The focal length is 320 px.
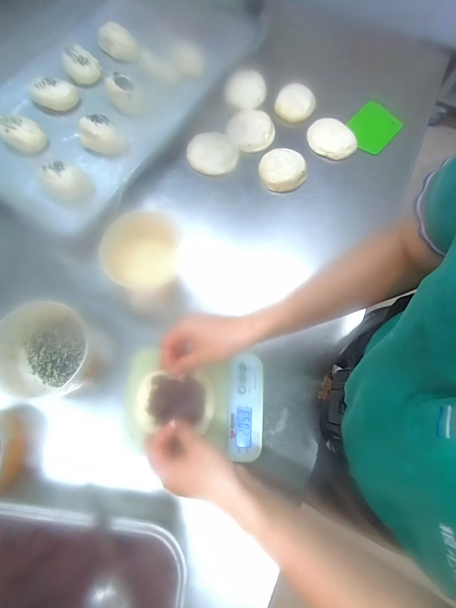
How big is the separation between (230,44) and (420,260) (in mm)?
724

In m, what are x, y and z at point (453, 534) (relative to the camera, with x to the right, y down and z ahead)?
(0.122, 0.124, 0.175)

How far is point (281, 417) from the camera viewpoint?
1.561 feet

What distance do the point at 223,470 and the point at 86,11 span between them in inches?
42.32

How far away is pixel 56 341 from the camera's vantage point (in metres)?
0.489

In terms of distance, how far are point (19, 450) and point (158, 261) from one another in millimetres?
325

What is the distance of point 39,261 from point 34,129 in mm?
267

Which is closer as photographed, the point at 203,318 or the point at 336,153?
the point at 203,318

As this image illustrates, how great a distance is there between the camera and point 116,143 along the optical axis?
0.612 metres

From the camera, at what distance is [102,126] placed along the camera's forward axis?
1.933 feet

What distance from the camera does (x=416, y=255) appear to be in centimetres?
35.0

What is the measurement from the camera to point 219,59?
0.801 metres

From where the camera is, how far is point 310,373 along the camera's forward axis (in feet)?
1.645

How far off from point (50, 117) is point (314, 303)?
0.640 m

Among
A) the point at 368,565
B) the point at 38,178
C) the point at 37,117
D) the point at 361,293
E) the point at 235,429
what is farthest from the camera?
the point at 37,117

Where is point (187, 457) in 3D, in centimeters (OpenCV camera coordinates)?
(-4.2, 15.7, 33.3)

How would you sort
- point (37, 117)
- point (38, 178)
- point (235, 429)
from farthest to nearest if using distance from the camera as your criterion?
1. point (37, 117)
2. point (38, 178)
3. point (235, 429)

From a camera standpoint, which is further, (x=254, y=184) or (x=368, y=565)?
(x=254, y=184)

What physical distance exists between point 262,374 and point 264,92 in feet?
1.929

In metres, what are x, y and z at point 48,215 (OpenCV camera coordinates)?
(-0.304, -0.151, 0.550)

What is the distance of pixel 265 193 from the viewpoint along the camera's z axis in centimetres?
61.1

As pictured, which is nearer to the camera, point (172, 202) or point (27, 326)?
point (27, 326)

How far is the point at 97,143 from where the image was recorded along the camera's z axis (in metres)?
0.605
